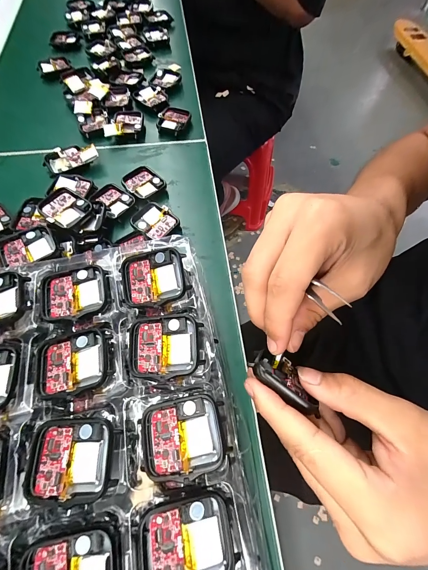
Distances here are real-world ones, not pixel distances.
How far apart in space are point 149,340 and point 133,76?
0.400 m

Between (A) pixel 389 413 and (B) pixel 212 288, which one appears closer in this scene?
(A) pixel 389 413

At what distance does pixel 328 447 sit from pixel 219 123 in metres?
0.731

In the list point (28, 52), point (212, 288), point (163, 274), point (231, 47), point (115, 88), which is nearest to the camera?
point (163, 274)

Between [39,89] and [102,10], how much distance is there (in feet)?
0.743

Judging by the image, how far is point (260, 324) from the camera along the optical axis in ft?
0.551

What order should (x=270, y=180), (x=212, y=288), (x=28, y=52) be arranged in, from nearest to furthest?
(x=212, y=288) → (x=28, y=52) → (x=270, y=180)

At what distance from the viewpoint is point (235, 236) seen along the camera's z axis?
3.811 feet

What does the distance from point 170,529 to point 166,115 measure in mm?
400

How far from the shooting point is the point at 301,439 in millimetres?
131

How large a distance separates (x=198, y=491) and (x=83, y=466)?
61 mm

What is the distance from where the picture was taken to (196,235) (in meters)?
0.271

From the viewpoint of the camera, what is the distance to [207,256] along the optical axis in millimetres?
260

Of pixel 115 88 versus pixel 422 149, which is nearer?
pixel 422 149

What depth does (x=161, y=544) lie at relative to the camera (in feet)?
0.408

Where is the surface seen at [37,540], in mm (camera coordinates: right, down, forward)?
(-85, 122, 126)

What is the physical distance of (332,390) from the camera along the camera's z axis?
15.1cm

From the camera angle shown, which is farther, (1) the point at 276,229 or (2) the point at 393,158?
(2) the point at 393,158

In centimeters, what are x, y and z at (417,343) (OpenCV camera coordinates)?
(23.6, 6.8, 30.4)

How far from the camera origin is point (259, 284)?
158 mm

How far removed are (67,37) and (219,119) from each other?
0.348 m

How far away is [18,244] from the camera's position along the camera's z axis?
0.219m

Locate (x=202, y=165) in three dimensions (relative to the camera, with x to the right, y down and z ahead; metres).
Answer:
(-0.014, -0.142, 0.313)
